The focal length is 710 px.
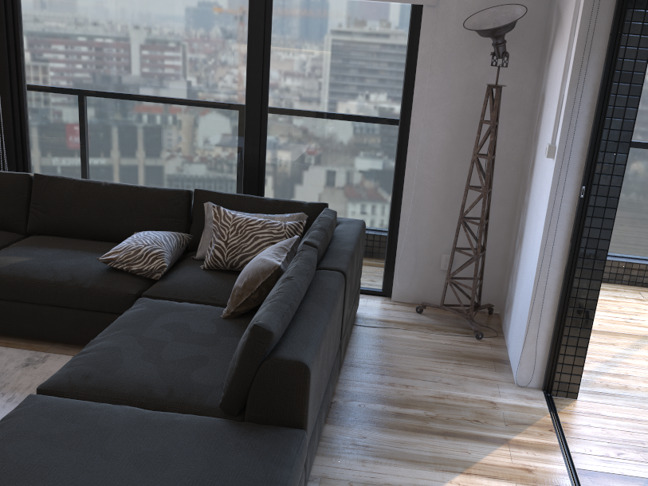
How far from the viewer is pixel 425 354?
3784 mm

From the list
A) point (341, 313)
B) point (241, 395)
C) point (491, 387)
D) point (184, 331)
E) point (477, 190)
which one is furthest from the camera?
point (477, 190)

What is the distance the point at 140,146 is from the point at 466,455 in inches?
113

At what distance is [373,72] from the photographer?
4.25 meters

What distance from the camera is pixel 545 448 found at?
2962mm

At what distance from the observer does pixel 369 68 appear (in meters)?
4.25

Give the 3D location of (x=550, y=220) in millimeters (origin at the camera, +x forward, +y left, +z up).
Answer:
(3263, -1051, 105)

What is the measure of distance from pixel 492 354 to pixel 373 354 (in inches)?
26.7

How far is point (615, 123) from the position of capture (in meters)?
3.11

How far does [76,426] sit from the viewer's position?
2.24 m

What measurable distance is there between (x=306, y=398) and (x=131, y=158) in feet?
9.13

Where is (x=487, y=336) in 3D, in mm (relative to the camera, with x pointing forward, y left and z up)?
(4082, -953, -546)

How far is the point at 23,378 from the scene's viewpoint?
324 centimetres

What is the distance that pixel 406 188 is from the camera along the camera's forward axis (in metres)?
4.32

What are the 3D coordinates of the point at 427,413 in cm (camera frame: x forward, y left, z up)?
(318, -47, -78)

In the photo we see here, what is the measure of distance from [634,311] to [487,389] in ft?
6.16

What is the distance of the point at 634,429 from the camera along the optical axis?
3.24 meters

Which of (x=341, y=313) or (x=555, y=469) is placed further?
(x=341, y=313)

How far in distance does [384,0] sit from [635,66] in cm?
154

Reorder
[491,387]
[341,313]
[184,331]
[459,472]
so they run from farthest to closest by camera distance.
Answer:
[491,387], [341,313], [184,331], [459,472]

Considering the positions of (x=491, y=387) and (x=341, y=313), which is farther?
(x=491, y=387)

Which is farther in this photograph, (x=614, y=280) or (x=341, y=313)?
(x=614, y=280)

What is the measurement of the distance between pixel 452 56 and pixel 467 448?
2.25 metres
